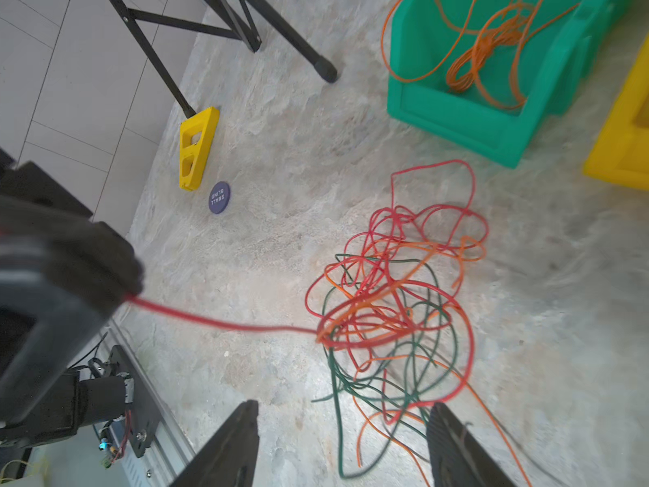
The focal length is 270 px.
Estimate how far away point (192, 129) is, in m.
0.50
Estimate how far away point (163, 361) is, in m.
0.44
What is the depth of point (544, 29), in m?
0.22
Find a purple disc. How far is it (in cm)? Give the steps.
Position in the image: (220, 193)
Endpoints: (215, 213), (223, 181)
Size in pixels = sqrt((223 - 215)^2 + (213 - 181)^2) = 33 px
True size: about 4.9 cm
Depth = focal length * true size / size in pixels = 270 * 4.9 / 33 = 40.1 cm
